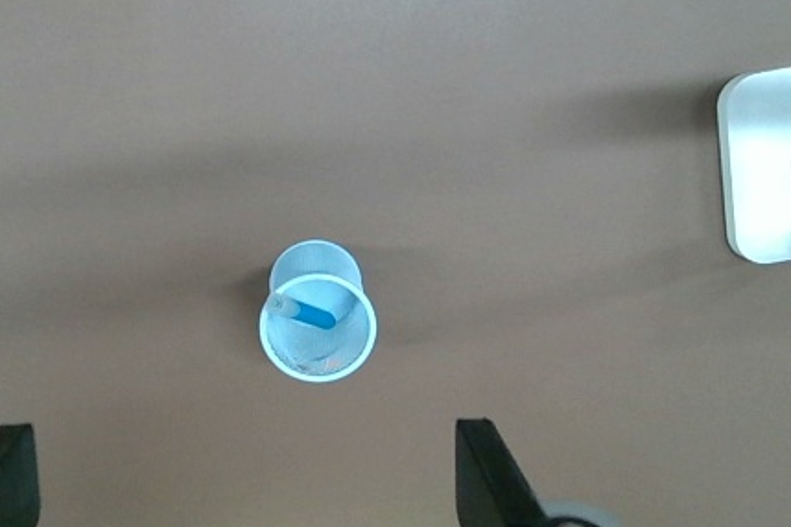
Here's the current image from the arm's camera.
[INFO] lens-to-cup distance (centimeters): 54.3
